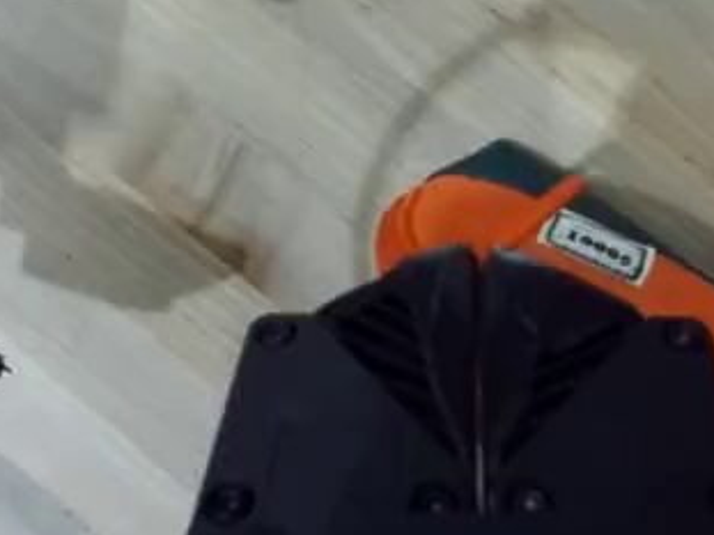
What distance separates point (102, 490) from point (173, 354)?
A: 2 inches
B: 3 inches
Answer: B
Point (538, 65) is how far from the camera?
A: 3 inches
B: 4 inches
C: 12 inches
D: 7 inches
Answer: C
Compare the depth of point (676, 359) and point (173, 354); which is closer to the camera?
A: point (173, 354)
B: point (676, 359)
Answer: B
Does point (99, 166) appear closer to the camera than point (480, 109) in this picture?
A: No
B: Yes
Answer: A
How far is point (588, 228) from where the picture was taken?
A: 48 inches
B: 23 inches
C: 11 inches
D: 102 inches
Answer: C
